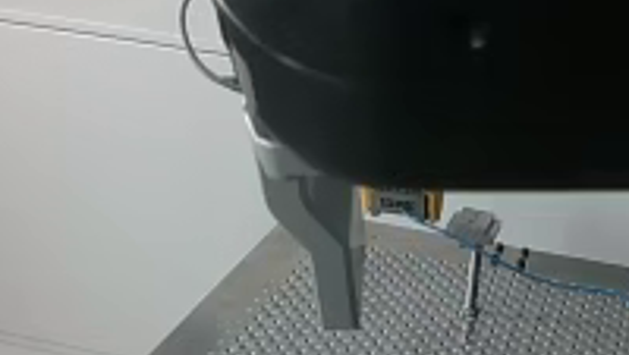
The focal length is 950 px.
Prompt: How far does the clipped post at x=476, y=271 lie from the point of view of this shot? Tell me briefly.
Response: Estimated at 0.91 m.

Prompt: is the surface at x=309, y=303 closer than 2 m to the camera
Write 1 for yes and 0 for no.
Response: 1

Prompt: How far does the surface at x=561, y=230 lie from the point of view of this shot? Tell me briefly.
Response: 1.52 m from the camera.

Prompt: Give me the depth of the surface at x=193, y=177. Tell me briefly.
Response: 1.74 m or so.

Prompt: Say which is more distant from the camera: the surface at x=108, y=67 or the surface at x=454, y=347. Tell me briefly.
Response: The surface at x=108, y=67 is further.

